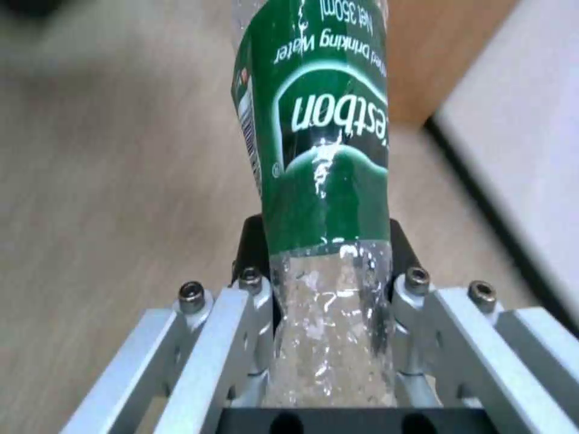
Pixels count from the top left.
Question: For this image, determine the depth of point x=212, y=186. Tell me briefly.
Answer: The distance from the camera to point x=212, y=186 is 350mm.

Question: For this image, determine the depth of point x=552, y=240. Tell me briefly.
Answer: The distance from the camera to point x=552, y=240 is 575mm.

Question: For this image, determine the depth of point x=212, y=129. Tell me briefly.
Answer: The distance from the camera to point x=212, y=129 is 397mm.

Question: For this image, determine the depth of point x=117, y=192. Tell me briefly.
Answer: The distance from the camera to point x=117, y=192 is 291mm.

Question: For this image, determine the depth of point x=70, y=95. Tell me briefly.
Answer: The distance from the camera to point x=70, y=95 is 317mm.

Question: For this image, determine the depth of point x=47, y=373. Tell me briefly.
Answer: The distance from the camera to point x=47, y=373 is 202mm.

